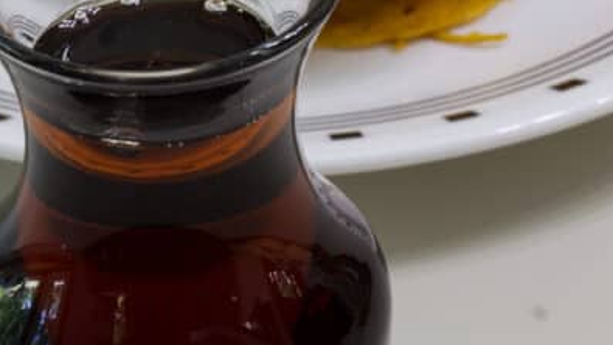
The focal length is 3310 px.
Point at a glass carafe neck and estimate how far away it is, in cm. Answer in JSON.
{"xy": [160, 145], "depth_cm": 43.4}
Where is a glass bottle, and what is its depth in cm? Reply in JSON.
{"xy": [169, 288], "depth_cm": 44.5}
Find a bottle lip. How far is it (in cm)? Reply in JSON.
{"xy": [171, 75], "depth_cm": 42.1}
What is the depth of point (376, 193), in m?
0.58
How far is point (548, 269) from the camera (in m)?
0.56
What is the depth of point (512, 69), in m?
0.59
